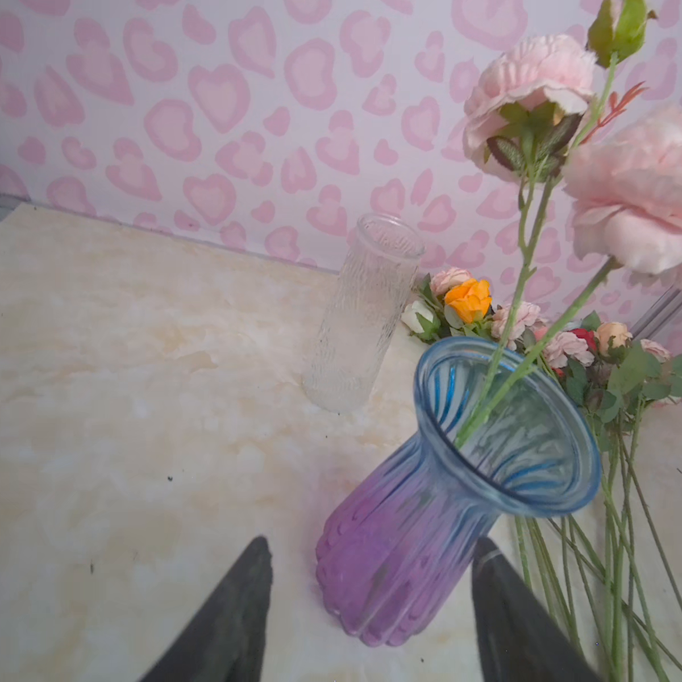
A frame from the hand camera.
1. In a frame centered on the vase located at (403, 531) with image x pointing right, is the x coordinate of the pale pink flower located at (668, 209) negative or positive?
Positive.
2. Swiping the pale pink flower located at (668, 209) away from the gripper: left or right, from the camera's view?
Right.
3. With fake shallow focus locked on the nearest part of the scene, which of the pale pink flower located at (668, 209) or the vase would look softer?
The vase.
